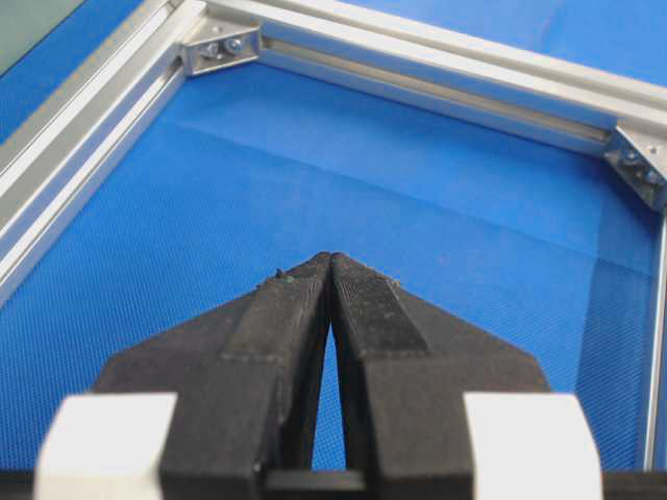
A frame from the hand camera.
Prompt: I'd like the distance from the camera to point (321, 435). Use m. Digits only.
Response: 0.214

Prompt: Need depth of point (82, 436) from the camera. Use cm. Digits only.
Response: 6.6

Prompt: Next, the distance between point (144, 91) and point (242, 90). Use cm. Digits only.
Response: 4.7

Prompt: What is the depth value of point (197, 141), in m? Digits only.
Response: 0.294

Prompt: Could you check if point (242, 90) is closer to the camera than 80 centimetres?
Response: Yep.

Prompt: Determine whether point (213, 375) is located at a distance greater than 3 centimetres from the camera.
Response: Yep.

